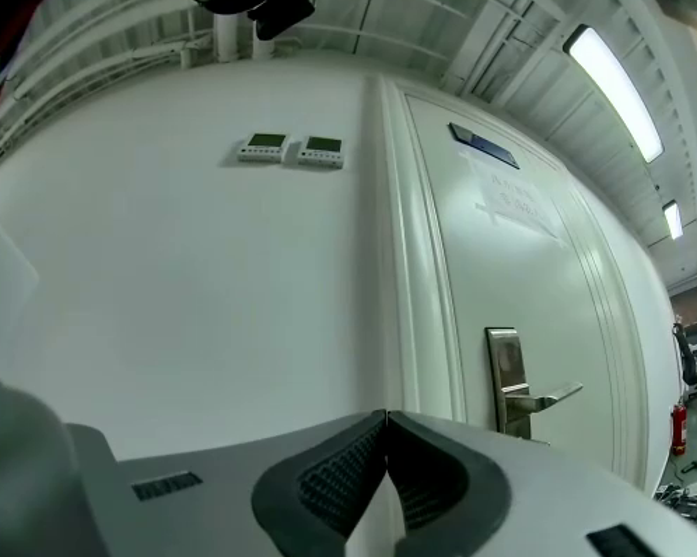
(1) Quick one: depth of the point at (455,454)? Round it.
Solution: approx. 5 cm
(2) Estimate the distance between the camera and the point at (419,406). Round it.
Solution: approx. 23 cm
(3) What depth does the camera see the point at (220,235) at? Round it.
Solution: approx. 30 cm
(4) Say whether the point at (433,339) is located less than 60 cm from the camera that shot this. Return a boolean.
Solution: true
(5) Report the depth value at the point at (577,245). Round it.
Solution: approx. 50 cm
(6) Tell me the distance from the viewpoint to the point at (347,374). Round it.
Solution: approx. 24 cm
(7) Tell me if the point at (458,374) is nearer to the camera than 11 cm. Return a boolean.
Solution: false
